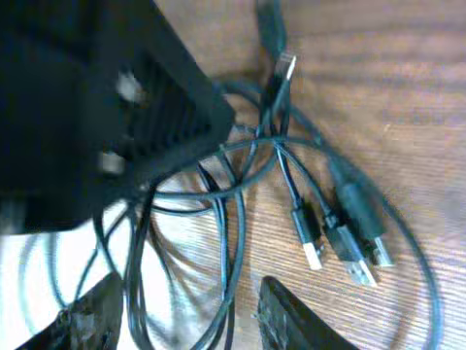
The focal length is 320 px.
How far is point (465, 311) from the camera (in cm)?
12.7
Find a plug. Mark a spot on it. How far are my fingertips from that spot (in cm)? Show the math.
Where the fingertips would meet: at (192, 289), depth ≈ 9.5 cm
Plug: at (342, 238), depth ≈ 14.1 cm
Forward = object depth - fingertip depth = 14.1 - 9.5 = 4.6 cm
Right of the fingertips ≈ 6.7 cm
Down from the fingertips ≈ -0.6 cm
Distance = sqrt(forward^2 + right^2 + down^2) = sqrt(4.6^2 + 6.7^2 + (-0.6)^2) = 8.1 cm
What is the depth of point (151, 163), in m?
0.10
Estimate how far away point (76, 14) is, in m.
0.06
